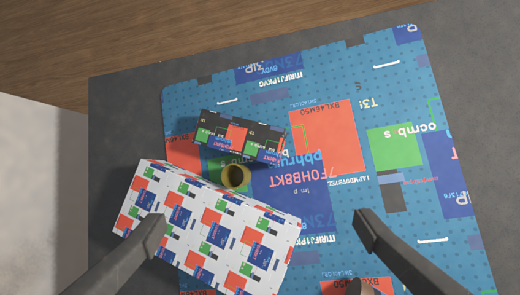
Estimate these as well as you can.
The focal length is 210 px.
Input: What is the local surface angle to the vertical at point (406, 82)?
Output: Approx. 90°
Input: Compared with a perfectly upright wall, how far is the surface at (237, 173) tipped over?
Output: Approx. 90°
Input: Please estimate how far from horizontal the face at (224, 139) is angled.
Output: Approx. 0°
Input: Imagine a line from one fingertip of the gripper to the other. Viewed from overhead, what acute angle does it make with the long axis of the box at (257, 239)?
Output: Approx. 22°
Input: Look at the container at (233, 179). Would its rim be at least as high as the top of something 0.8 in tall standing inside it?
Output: Yep
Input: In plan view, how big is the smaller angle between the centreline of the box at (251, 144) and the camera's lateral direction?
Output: Approx. 16°
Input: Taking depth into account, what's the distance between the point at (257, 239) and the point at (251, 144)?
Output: Approx. 4.7 in
